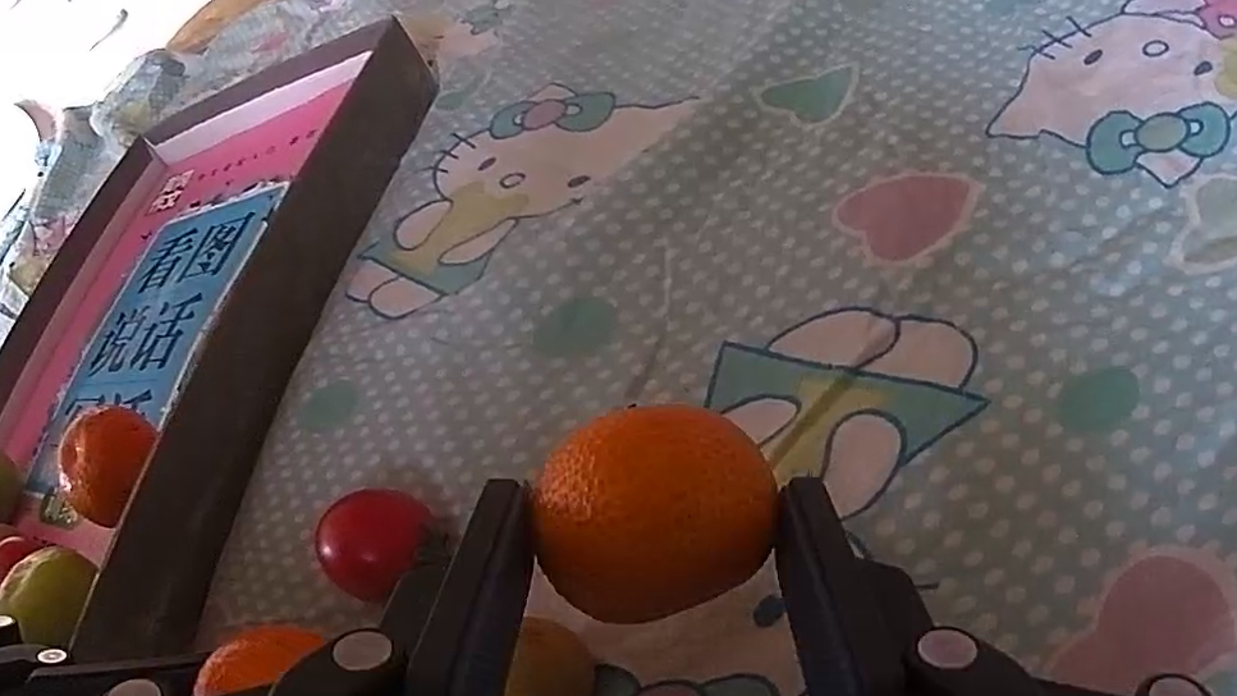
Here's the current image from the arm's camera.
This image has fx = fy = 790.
**Is the orange at column 655, row 508's width bigger than 8 cm? (yes/no)**
no

**What is the distance between the camera and the large green fruit at column 44, row 595? Tell me briefly.**
16.2 cm or so.

**Let me check the distance from the large green fruit at column 44, row 595 to the orange at column 655, row 508. Answer in a sentence.**
The distance is about 19.4 cm.

